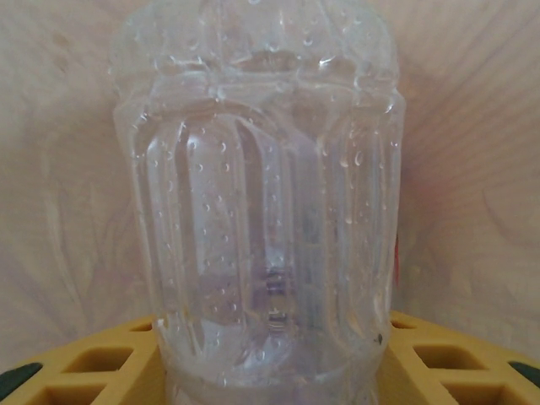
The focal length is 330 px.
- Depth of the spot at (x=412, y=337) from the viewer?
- The spot at (x=412, y=337) sits about 0.072 m away.
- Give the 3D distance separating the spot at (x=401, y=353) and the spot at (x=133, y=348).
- approx 0.056 m
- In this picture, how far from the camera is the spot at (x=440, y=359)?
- 0.071 m from the camera.
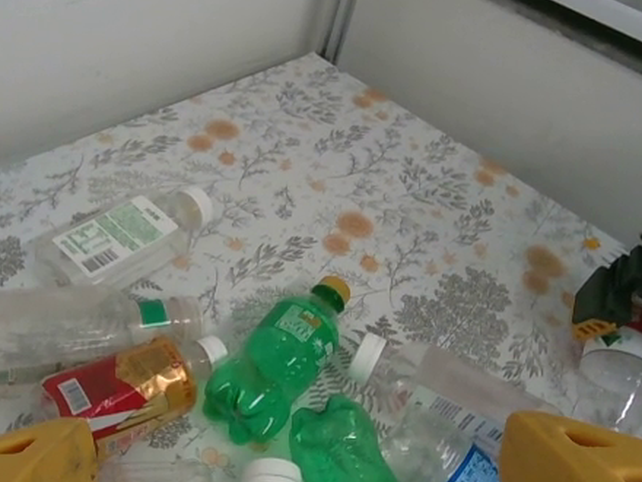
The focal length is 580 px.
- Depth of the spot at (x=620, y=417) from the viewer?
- The spot at (x=620, y=417) sits about 0.512 m away.
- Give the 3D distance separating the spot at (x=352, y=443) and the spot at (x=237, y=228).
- approx 0.259 m
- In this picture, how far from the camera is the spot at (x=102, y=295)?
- 0.416 m from the camera.
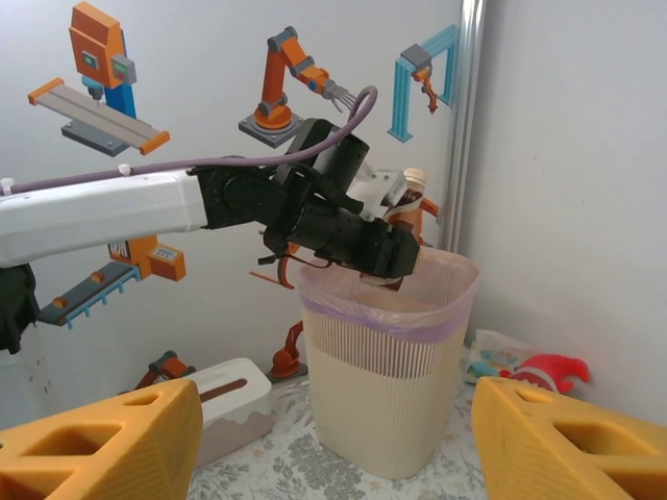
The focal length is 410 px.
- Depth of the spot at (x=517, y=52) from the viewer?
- The spot at (x=517, y=52) sits about 0.797 m away.
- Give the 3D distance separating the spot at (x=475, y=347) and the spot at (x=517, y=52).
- approx 0.595 m
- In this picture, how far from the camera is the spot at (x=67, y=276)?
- 0.677 m from the camera.
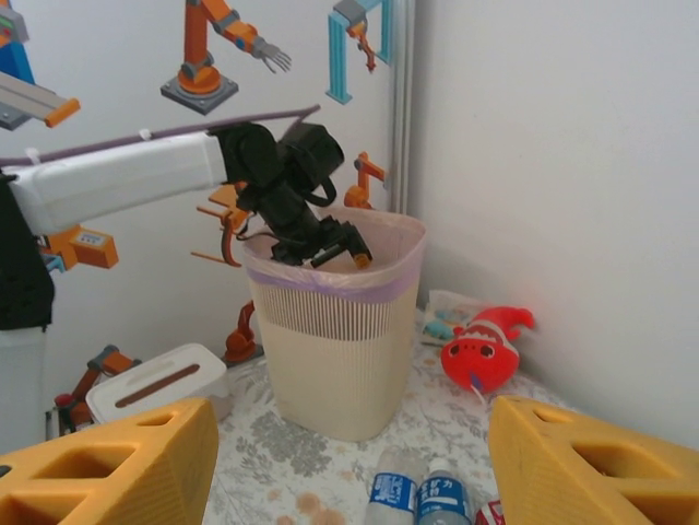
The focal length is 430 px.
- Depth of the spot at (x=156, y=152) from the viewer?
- The spot at (x=156, y=152) sits about 0.402 m away.
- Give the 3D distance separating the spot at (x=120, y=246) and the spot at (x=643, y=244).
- approx 0.812 m
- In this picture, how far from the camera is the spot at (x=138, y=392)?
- 0.653 m from the camera.
